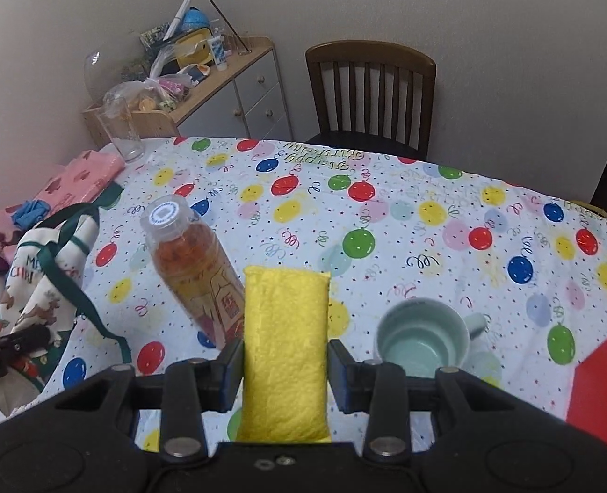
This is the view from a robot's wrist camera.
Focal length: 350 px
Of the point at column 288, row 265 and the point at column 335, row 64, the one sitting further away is the point at column 335, row 64.
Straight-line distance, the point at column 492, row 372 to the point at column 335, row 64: 105 cm.
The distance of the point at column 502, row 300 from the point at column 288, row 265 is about 27 cm.
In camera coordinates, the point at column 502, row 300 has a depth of 36 cm.
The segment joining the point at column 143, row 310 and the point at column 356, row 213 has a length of 32 cm.
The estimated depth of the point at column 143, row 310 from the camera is 42 cm.
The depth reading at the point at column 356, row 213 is 48 cm.
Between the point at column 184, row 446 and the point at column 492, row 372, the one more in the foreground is the point at column 184, row 446.
